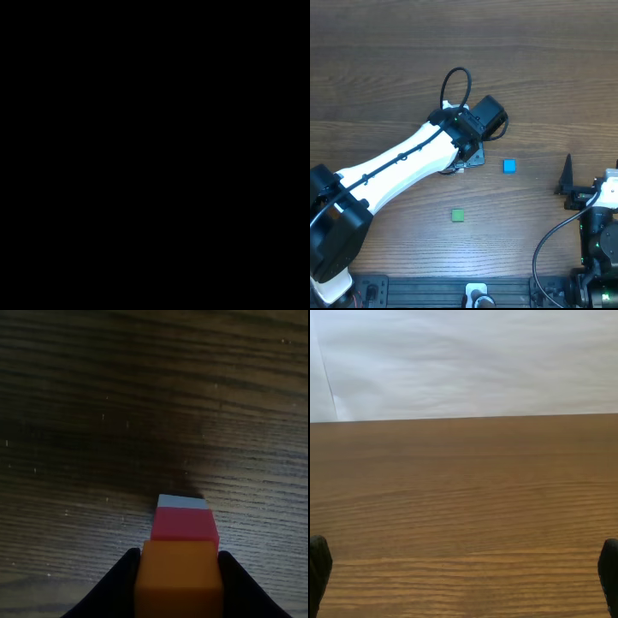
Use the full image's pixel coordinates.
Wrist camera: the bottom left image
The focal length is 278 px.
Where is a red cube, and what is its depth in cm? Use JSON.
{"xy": [185, 523], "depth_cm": 11.4}
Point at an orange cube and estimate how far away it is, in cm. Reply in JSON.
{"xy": [179, 583], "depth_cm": 8.0}
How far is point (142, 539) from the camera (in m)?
0.16
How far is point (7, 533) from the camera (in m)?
0.16
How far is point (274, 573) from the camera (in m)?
0.17
